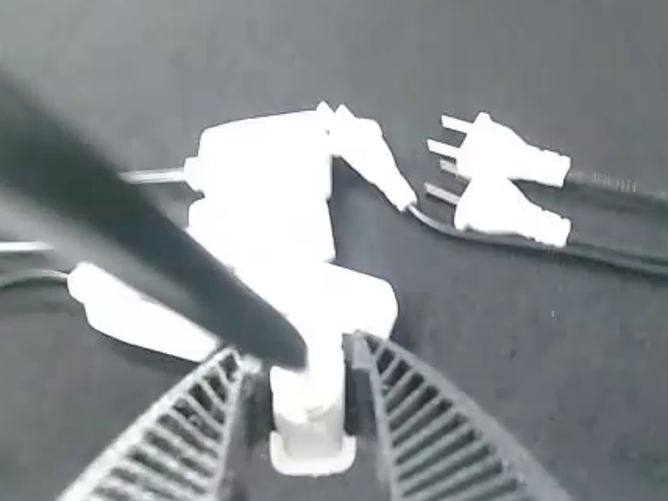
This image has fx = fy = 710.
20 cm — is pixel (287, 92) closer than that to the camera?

No.

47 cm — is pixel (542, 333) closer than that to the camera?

Yes.

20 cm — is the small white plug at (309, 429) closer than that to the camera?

Yes.

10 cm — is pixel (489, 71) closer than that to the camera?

No.

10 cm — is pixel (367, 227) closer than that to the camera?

No.

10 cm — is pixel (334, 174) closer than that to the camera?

No.

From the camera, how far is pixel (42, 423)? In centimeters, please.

25.4 cm.

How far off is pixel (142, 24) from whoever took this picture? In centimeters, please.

36.0 cm.

